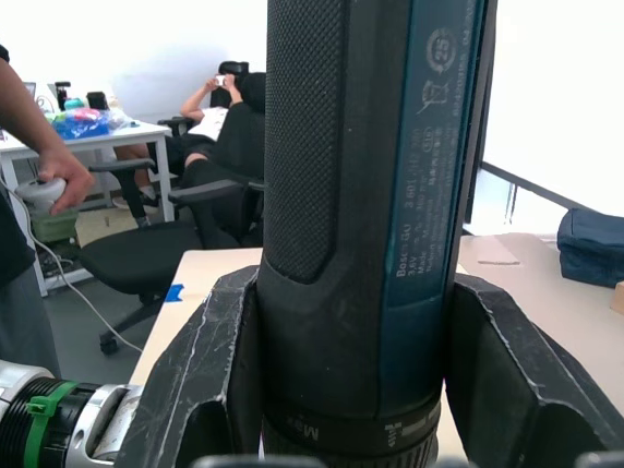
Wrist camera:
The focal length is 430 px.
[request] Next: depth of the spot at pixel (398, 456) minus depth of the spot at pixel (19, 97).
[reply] -62.4 cm
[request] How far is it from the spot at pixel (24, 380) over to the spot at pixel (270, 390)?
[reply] 24.2 cm
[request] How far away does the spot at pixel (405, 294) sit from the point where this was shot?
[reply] 6.7 cm
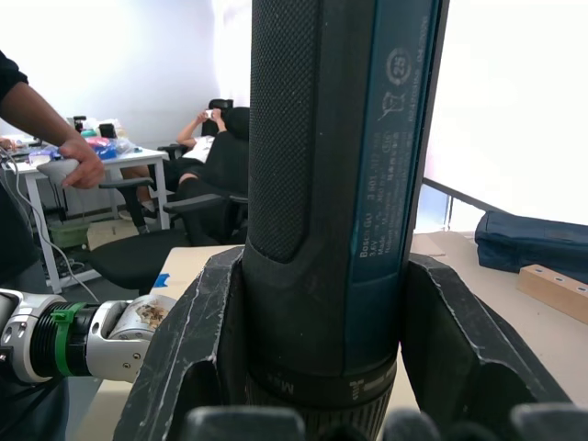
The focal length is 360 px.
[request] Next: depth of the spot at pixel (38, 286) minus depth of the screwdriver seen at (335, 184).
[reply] 67.0 cm
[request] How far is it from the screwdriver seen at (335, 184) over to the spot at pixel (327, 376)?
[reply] 4.1 cm
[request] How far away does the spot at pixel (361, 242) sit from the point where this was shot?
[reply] 6.4 cm
